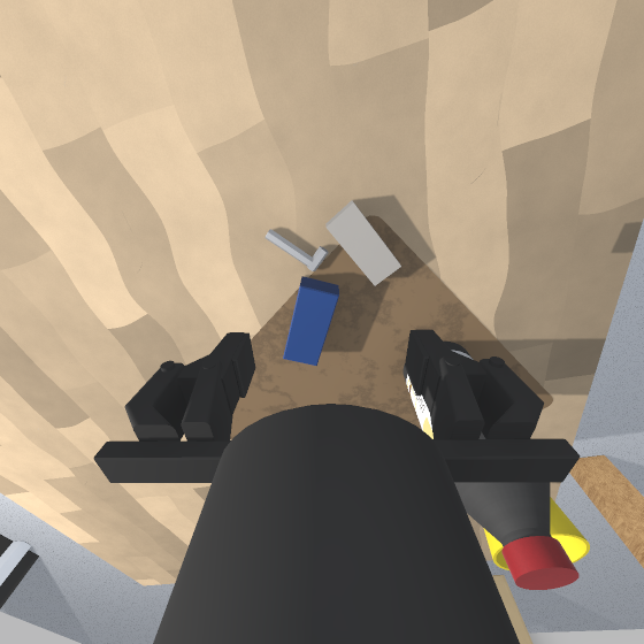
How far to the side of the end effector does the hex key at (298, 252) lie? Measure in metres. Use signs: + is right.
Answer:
-0.024
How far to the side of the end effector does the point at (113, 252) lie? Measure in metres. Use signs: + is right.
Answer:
-0.182
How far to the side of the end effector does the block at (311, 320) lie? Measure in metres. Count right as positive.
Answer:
-0.014
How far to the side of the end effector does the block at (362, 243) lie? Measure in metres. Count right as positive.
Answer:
0.026
